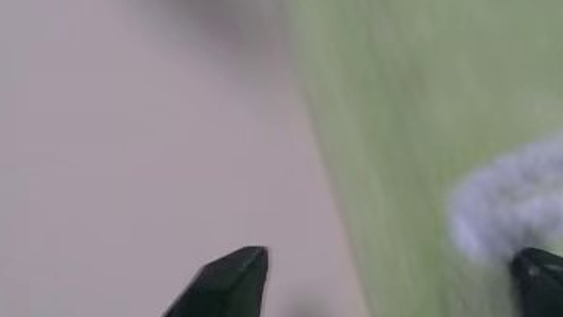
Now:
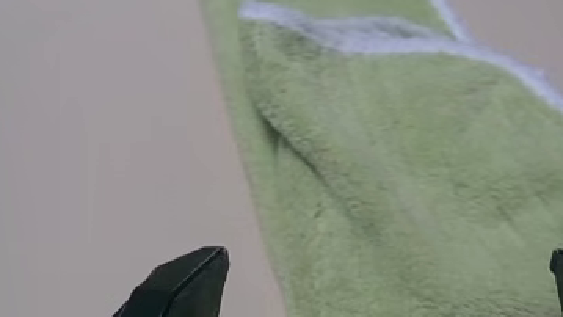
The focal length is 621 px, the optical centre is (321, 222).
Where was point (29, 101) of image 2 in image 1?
[87, 308]
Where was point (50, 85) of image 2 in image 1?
[116, 273]
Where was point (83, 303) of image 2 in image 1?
out of view
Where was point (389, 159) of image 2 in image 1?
out of view
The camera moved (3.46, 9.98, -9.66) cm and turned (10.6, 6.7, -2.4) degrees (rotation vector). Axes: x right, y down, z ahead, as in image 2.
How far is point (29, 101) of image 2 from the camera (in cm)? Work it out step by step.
Match in image 1: (87, 308)
Lens distortion: small
Without the rotation = (87, 308) rotated by (-10.6, -6.7, 2.4) degrees = (-20, 425)
Disparity in y = 425 − 101 = 324 px
Pixels from centre = 425 − 222 = 203 px
Depth = (focal length × move down − pixels from centre × move ahead) / disparity = (621 × 9.98 − 203 × (-9.66)) / 324 = (6197.58 − (-1960.98)) / 324 = 8158.56 / 324 = 25.2 cm
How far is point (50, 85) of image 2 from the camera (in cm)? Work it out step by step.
Match in image 1: (116, 273)
Lens distortion: small
Without the rotation = (116, 273) rotated by (-10.6, -6.7, 2.4) degrees = (19, 386)
Disparity in y = 386 − 85 = 301 px
Pixels from centre = 386 − 222 = 164 px
Depth = (focal length × move down − pixels from centre × move ahead) / disparity = (621 × 9.98 − 164 × (-9.66)) / 301 = (6197.58 − (-1584.24)) / 301 = 7781.82 / 301 = 25.9 cm
